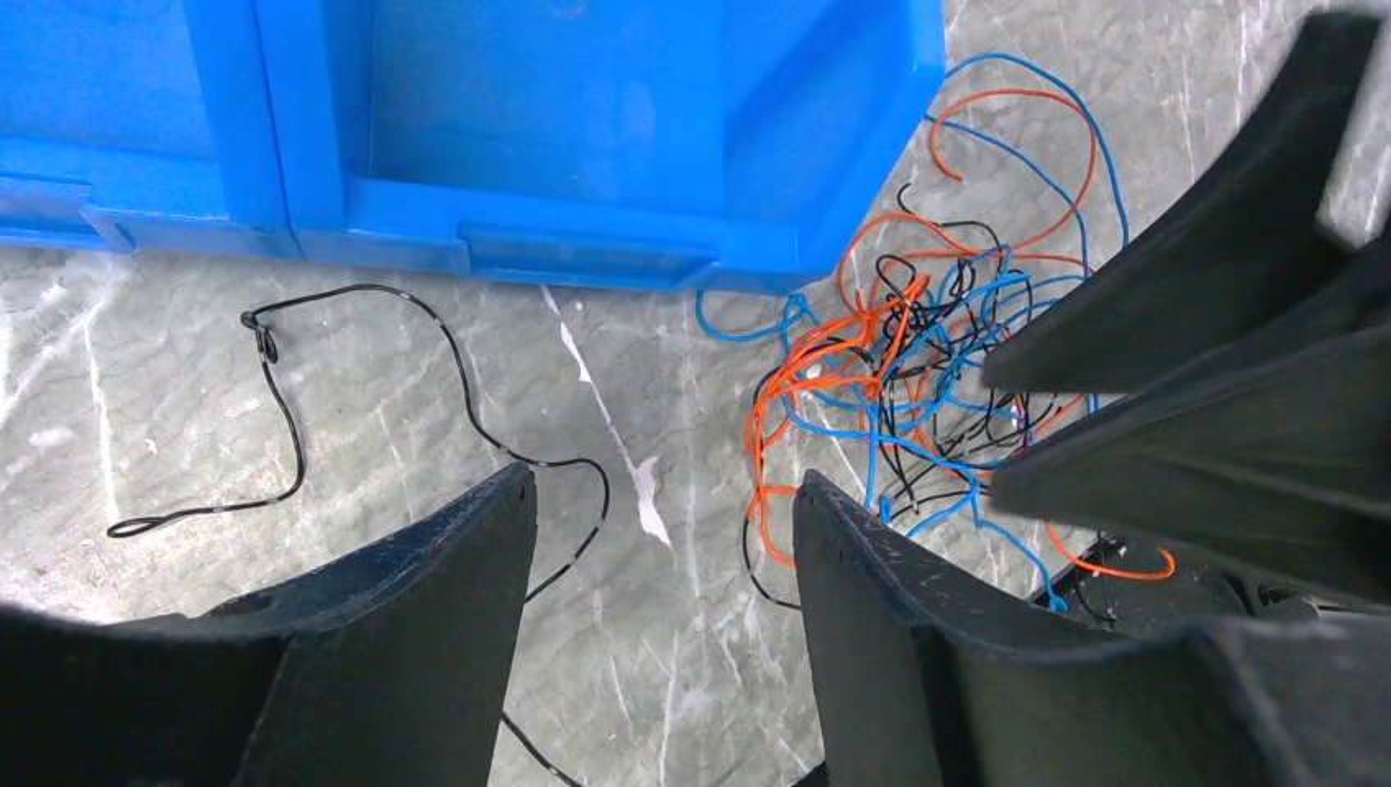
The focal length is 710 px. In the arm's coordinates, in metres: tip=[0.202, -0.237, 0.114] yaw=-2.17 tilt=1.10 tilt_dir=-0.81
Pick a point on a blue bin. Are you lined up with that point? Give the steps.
Blue bin: at (596, 143)
Where the gripper would land if lowered vertically: (561, 495)
Offset right in the picture ≈ 0.004 m
Offset up in the picture ≈ 0.127 m
Picture right, in the arm's axes = (cos(yaw), sin(yaw)) = (cos(-2.17), sin(-2.17)) = (-0.564, -0.826)
Picture up, in the arm's axes = (-sin(yaw), cos(yaw)) = (0.826, -0.564)
Move = offset right · picture right + offset up · picture up = 0.004 · (-0.564, -0.826) + 0.127 · (0.826, -0.564) = (0.103, -0.075) m
Target = tip + move = (0.202, -0.237) + (0.103, -0.075) = (0.305, -0.312) m
Distance to move = √(0.103² + (-0.075)²) = 0.127 m
Lined up (within 0.02 m)? 0.127 ≥ 0.02, so no
